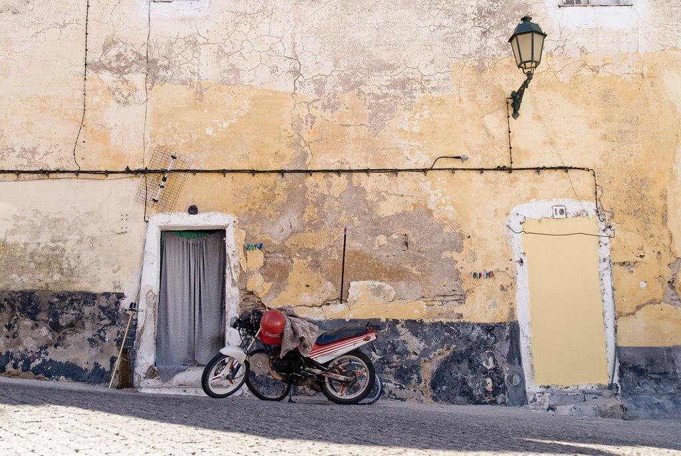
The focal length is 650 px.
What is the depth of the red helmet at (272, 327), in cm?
626.2
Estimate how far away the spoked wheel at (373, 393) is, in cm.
665.6
